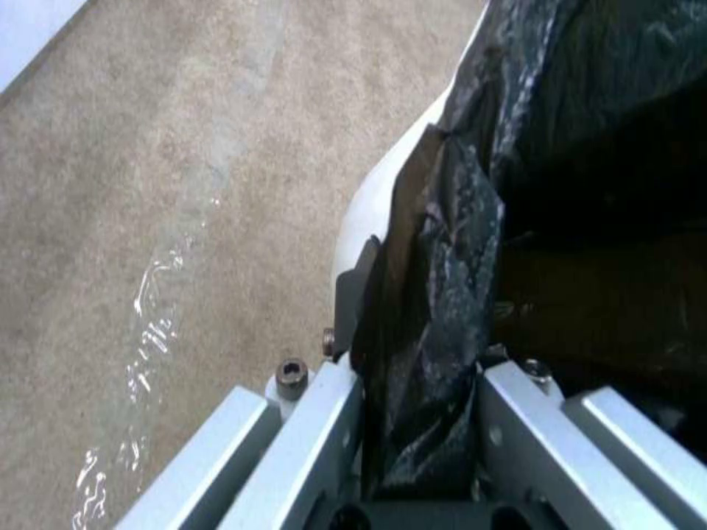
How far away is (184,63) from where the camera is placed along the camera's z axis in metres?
0.54

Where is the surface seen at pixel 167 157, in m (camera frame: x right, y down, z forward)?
(-0.242, -0.103, 0.461)

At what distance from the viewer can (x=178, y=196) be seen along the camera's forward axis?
44.6 centimetres

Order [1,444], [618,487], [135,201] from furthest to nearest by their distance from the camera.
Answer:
[135,201] → [1,444] → [618,487]

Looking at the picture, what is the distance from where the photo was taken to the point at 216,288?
0.42 meters

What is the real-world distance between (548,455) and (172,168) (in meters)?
0.49

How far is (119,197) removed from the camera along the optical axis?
415 mm

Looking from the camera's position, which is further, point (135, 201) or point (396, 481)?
point (135, 201)

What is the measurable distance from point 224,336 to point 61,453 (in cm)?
15.5

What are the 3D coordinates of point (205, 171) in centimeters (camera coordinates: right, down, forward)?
(-19.9, -9.2, 47.6)

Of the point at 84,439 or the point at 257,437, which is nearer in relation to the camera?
the point at 257,437

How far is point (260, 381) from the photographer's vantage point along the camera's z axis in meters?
0.40

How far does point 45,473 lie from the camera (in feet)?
0.97

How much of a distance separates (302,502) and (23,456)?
0.36 m

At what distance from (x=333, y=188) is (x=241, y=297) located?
0.659 ft

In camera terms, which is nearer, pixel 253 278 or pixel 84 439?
pixel 84 439

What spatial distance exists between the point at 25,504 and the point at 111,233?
0.20 m

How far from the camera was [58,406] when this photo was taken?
316 millimetres

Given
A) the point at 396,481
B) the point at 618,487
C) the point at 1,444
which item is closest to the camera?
the point at 618,487

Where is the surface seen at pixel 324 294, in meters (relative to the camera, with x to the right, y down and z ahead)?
(-0.040, 0.030, 0.471)

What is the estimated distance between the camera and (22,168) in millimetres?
384

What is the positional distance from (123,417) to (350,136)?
0.45 metres

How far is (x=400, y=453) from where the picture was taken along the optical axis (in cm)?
8.9
